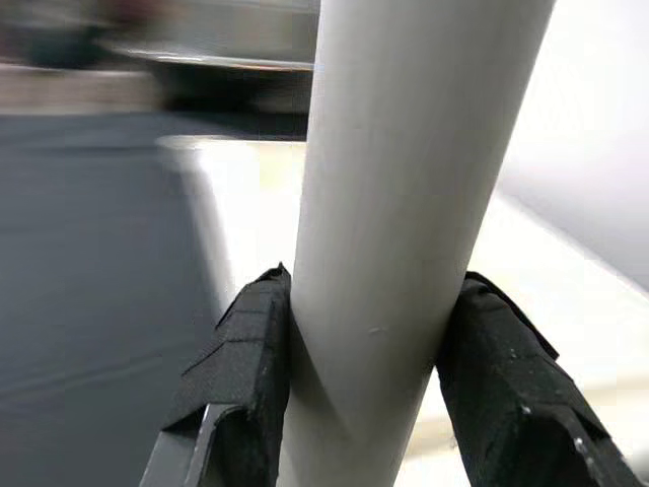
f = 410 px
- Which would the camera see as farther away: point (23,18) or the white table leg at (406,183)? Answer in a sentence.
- Of the two, point (23,18) and the white table leg at (406,183), the farther is point (23,18).
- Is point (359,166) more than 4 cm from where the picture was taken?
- yes
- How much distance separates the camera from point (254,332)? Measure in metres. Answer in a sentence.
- The z-distance from the camera to point (254,332) is 0.072 m.
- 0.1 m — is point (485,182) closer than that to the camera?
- yes
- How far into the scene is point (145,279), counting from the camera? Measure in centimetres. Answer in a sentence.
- The camera is separated from point (145,279) by 35.5 cm.
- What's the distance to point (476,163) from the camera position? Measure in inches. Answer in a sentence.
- The camera is separated from point (476,163) by 2.5 in.
